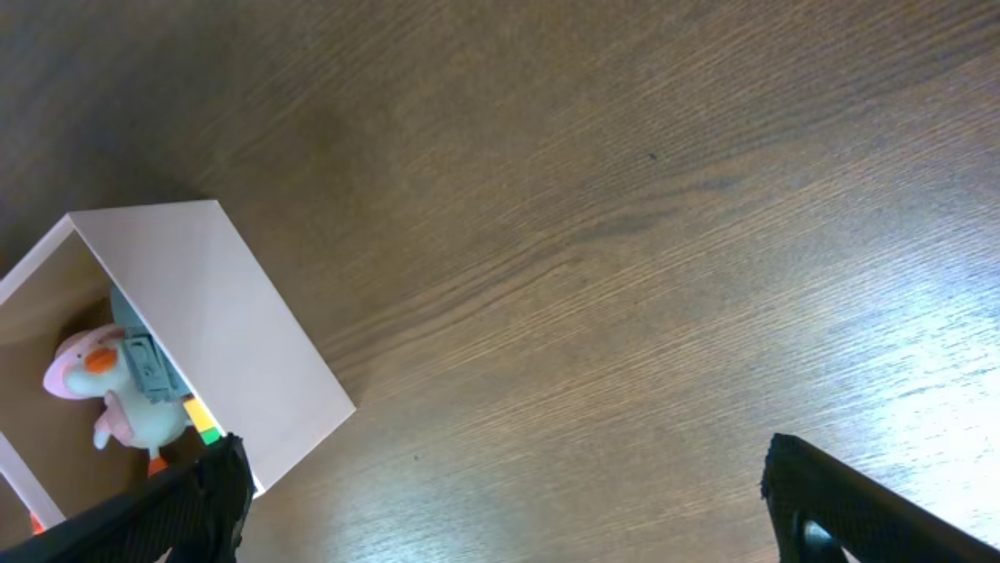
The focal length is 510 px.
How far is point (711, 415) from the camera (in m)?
0.311
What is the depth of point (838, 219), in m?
0.272
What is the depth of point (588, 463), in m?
0.338
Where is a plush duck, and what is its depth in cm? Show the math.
Pixel: (88, 374)
Endpoints: (67, 339), (160, 446)
Span in pixels = √((160 − 67)² + (446 − 339)²) = 142 px
Actual span ≈ 10.4 cm
Depth = focal length × actual span ÷ span in pixels = 510 × 10.4 ÷ 142 = 37.4 cm
